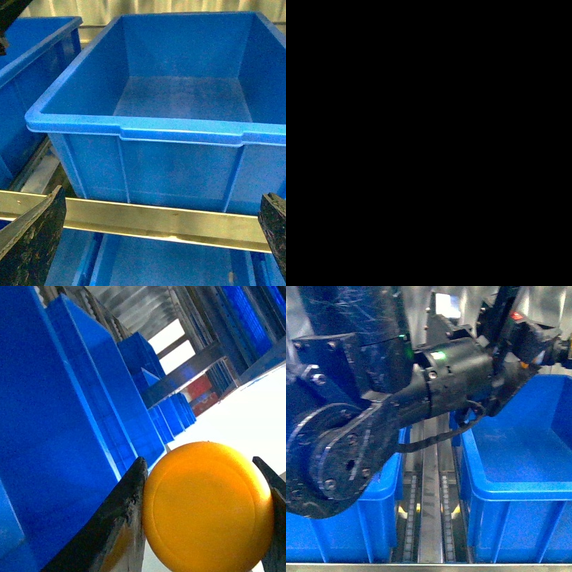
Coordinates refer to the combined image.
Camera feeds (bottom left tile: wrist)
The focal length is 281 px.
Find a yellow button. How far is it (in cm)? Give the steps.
Position in the image: (208, 495)
Edge pixels: (143, 506), (273, 506)
Span in the image = 273 - 143 = 130 px
Physical span ~ 3.7 cm
Distance = focal length * physical span / span in the image = 281 * 3.7 / 130 = 8.0 cm
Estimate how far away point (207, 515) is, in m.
0.08
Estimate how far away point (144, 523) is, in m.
0.08
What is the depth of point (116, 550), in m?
0.06
